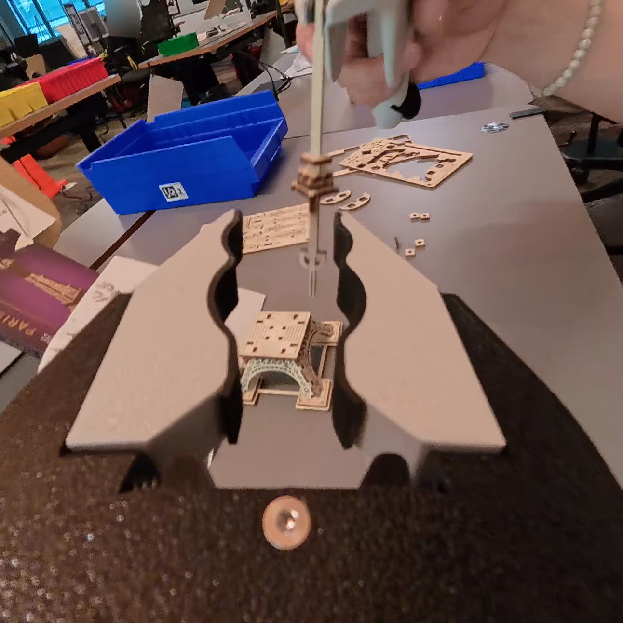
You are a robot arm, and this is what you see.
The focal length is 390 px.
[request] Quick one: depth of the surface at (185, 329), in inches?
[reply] 3.3 inches.
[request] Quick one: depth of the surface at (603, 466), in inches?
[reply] 2.7 inches.
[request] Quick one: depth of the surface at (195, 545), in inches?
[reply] 2.0 inches.
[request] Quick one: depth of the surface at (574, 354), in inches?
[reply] 11.3 inches.
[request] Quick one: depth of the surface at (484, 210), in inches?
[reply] 16.6 inches.
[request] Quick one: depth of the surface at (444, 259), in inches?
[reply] 15.0 inches.
